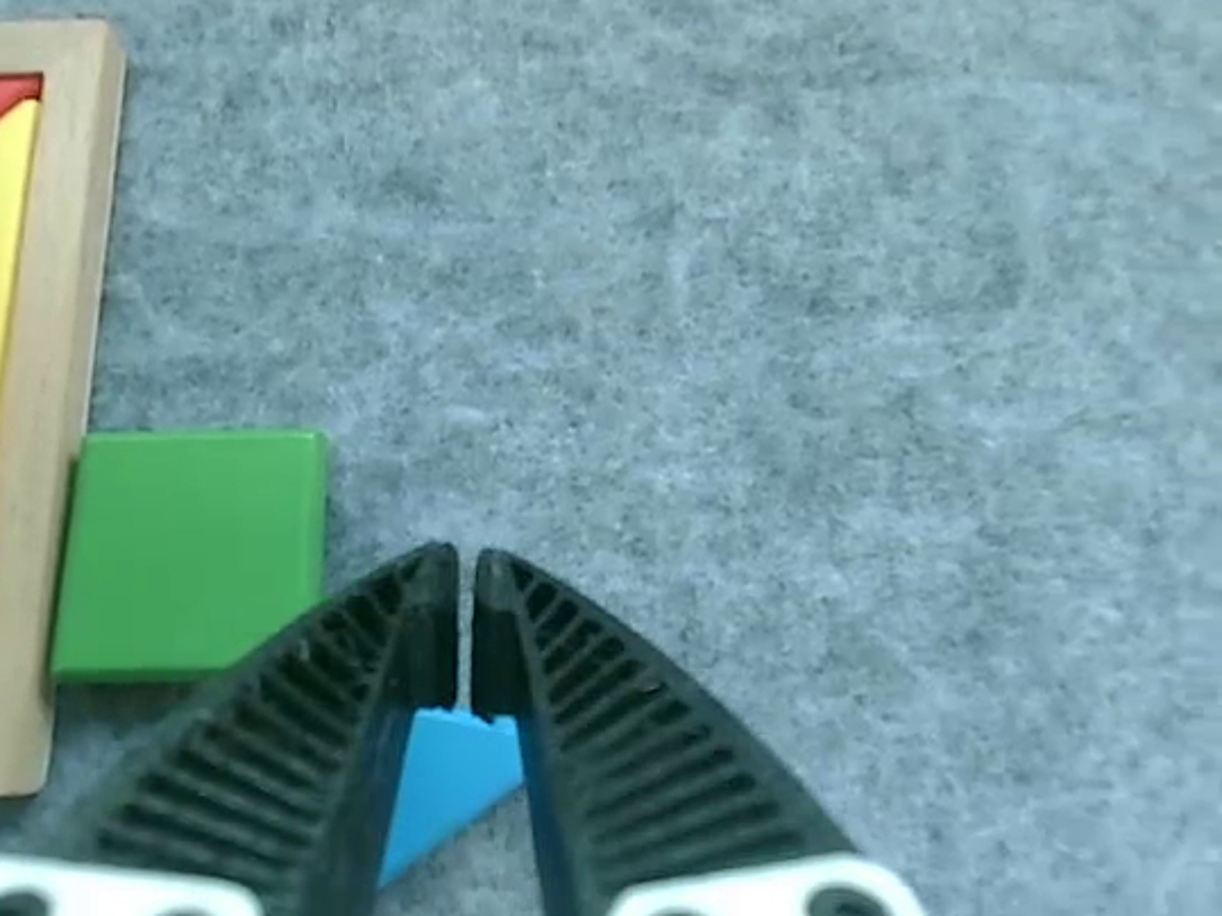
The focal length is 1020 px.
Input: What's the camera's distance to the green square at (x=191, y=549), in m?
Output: 0.144 m
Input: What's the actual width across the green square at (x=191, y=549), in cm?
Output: 3.6 cm
